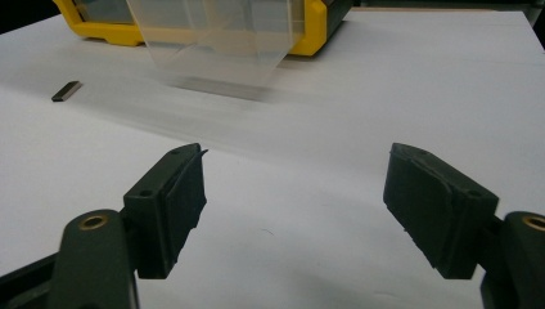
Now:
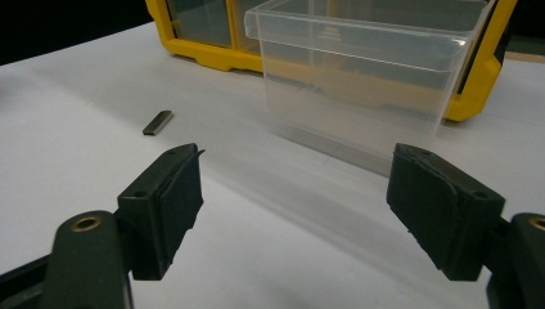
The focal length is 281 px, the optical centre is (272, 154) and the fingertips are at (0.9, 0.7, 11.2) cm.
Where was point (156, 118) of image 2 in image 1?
[64, 88]
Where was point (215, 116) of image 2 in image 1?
[120, 80]
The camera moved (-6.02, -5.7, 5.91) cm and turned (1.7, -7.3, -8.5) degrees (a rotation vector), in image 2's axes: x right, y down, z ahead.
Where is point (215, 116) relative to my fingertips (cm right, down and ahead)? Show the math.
Same point in image 1: (120, 80)
Lens distortion: small
With the camera's turn undone = (120, 80) rotated by (-1.7, 7.3, 8.5) degrees = (175, 75)
Shift in y = 75 - 116 = -41 px
Pixels from centre = 75 - 154 = -79 px
Depth = (focal length * move down - pixels from centre * move ahead) / shift = (281 * (-5.7) - (-79) * 5.91) / (-41) = (-1601.7 - (-466.89)) / (-41) = -1134.81 / (-41) = 27.7 cm
Right of the camera = (x - centre x) * depth / focal length = (215 - 272) * 27.7 / 281 = -5.6 cm
Down from the camera = (y - centre y) * depth / focal length = (116 - 154) * 27.7 / 281 = -3.7 cm
From the fingertips = (right, down, depth) - fingertips = (-5.6, -3.7, 27.7) - (0.9, 0.7, 11.2) = (-6.5, -4.4, 16.5) cm
Between the fingers? no
